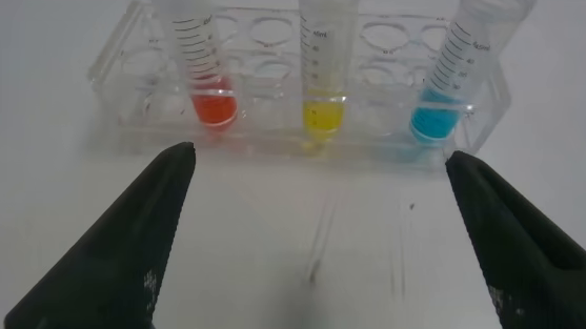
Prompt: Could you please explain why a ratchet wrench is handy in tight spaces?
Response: It can turn a fastener with short back-and-forth strokes without being lifted off and repositioned.

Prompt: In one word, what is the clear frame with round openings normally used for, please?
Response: Holding

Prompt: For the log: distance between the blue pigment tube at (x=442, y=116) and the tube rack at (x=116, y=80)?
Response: They're about 9.1 inches apart.

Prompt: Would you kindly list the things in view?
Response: There are three tubes with coloured contents, a clear rack, a pale surface and two dark gripper fingers.

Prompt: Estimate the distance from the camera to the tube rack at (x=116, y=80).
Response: Close to 10.2 inches.

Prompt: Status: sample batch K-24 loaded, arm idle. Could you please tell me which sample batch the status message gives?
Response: Batch K-24

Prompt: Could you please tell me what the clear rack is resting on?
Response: A pale, flat surface

